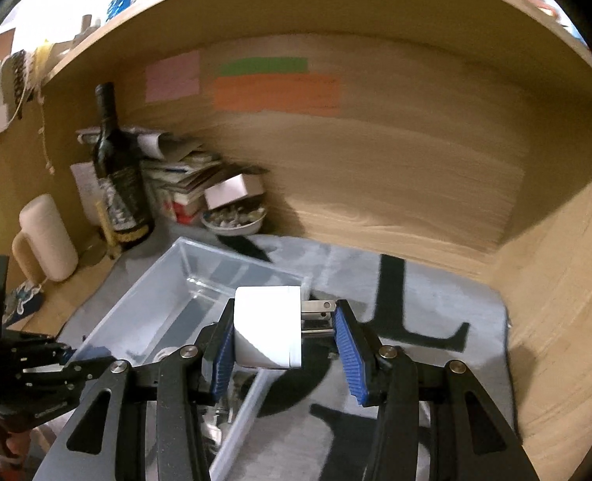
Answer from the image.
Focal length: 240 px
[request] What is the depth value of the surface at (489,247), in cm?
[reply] 34cm
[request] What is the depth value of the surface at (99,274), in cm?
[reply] 31cm
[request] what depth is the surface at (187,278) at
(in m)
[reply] 0.29m
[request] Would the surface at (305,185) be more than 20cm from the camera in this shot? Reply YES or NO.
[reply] YES
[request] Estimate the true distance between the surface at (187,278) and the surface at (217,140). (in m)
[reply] 0.24m
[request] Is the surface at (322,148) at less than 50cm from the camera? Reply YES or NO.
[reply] YES
